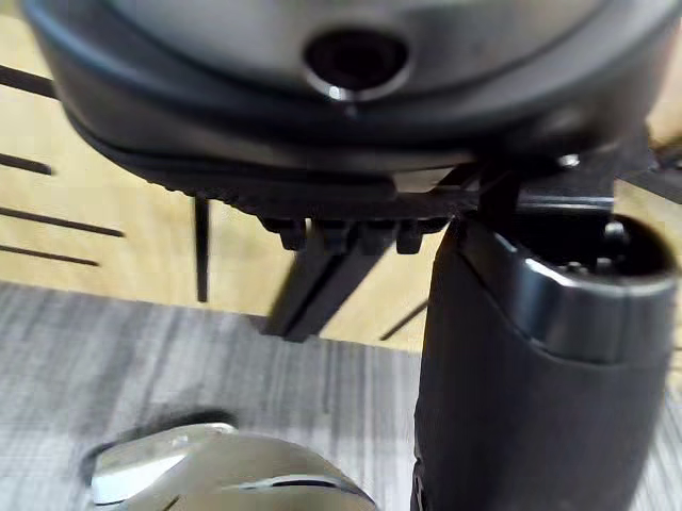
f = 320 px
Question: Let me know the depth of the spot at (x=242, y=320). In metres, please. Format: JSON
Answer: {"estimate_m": 0.660}

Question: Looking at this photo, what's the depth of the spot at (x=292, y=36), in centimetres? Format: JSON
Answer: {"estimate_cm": 4.0}

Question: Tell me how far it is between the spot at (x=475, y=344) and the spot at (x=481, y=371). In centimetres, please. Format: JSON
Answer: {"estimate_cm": 0.5}

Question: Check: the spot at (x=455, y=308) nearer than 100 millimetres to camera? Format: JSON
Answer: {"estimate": true}

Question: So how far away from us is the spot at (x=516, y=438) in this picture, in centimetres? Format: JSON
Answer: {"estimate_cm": 6.0}

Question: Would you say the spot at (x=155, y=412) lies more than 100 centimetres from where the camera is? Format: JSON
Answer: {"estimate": false}

